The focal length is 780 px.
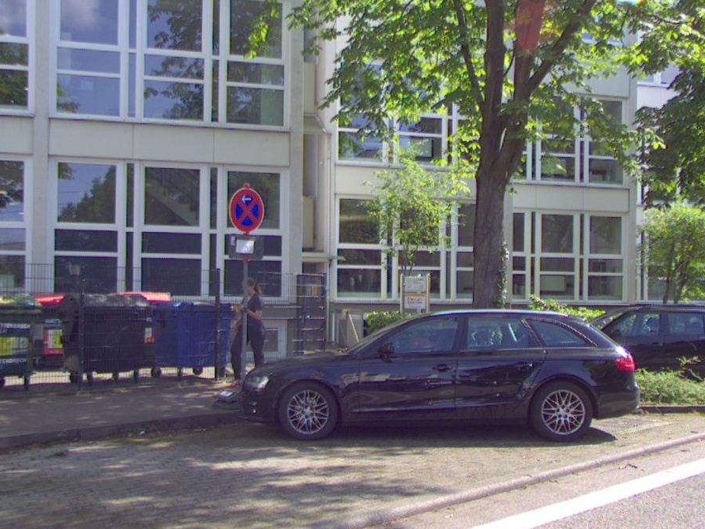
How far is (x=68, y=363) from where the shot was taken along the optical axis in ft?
40.5

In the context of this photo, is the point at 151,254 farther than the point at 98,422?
Yes

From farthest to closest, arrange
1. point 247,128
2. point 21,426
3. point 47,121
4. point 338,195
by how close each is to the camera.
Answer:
point 338,195 > point 247,128 > point 47,121 > point 21,426

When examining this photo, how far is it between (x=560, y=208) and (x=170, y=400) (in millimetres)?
17999

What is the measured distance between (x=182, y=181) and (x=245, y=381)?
13.0 metres

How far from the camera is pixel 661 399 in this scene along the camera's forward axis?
37.0 ft

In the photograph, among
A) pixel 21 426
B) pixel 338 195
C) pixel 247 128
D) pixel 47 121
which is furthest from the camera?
pixel 338 195

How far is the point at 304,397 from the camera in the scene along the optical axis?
866cm

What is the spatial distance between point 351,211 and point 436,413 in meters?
19.4

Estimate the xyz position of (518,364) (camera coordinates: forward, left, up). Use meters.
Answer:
(8.80, -1.81, -1.06)

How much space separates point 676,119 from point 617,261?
7999 millimetres

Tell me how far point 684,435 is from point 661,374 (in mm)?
3005

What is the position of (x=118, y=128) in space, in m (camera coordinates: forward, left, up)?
(16.29, 4.97, 2.77)

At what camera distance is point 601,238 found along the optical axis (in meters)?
28.5

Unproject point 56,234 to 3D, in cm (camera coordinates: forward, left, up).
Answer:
(1592, 619, 60)

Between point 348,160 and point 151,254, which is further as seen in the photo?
point 348,160

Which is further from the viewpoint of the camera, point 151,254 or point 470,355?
point 151,254

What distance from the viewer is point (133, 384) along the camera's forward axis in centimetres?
1228

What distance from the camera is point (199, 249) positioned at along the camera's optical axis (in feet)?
55.3

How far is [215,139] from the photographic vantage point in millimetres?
16937

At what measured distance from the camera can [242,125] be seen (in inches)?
674

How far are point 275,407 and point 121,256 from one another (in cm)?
874

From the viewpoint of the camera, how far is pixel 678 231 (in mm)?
28536
